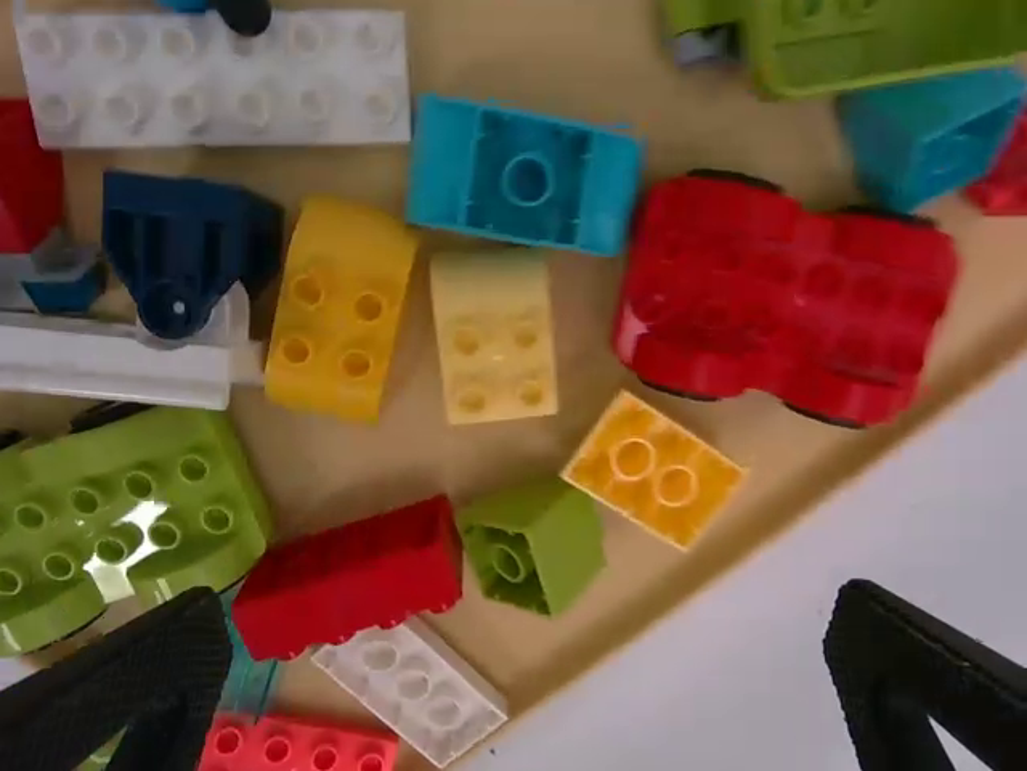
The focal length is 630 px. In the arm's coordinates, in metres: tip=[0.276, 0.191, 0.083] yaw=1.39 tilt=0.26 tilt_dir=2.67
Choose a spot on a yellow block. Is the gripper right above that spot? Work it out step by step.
Yellow block: pixel (490, 296)
Spot straight below the gripper: (503, 428)
Offset right in the picture ≈ -0.003 m
Offset up in the picture ≈ 0.044 m
Picture right, in the arm's axes = (cos(yaw), sin(yaw)) = (cos(1.39), sin(1.39)) = (0.180, 0.984)
Picture up, in the arm's axes = (-sin(yaw), cos(yaw)) = (-0.984, 0.180)
Move = offset right * picture right + offset up * picture up = -0.003 * (0.180, 0.984) + 0.044 * (-0.984, 0.180) = (-0.044, 0.005) m
Target = tip + move = (0.276, 0.191) + (-0.044, 0.005) = (0.232, 0.196) m
Distance to move = sqrt((-0.044)^2 + 0.005^2) = 0.044 m
Lined up (within 0.02 m)? 0.044 >= 0.02, so no
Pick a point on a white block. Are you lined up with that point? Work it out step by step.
White block: pixel (401, 670)
Spot straight below the gripper: (503, 428)
Offset right in the picture ≈ -0.036 m
Offset up in the picture ≈ -0.083 m
Picture right, in the arm's axes = (cos(yaw), sin(yaw)) = (cos(1.39), sin(1.39)) = (0.180, 0.984)
Picture up, in the arm's axes = (-sin(yaw), cos(yaw)) = (-0.984, 0.180)
Move = offset right * picture right + offset up * picture up = -0.036 * (0.180, 0.984) + (-0.083) * (-0.984, 0.180) = (0.075, -0.050) m
Target = tip + move = (0.276, 0.191) + (0.075, -0.050) = (0.351, 0.141) m
Distance to move = sqrt(0.075^2 + (-0.050)^2) = 0.090 m
Lined up (within 0.02 m)? 0.090 >= 0.02, so no
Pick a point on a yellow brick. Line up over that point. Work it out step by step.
Yellow brick: pixel (350, 252)
Spot straight below the gripper: (503, 428)
Offset right in the picture ≈ -0.041 m
Offset up in the picture ≈ 0.056 m
Picture right, in the arm's axes = (cos(yaw), sin(yaw)) = (cos(1.39), sin(1.39)) = (0.180, 0.984)
Picture up, in the arm's axes = (-sin(yaw), cos(yaw)) = (-0.984, 0.180)
Move = offset right * picture right + offset up * picture up = -0.041 * (0.180, 0.984) + 0.056 * (-0.984, 0.180) = (-0.062, -0.030) m
Target = tip + move = (0.276, 0.191) + (-0.062, -0.030) = (0.214, 0.161) m
Distance to move = sqrt((-0.062)^2 + (-0.030)^2) = 0.069 m
Already lined up (within 0.02 m)? 0.069 >= 0.02, so no
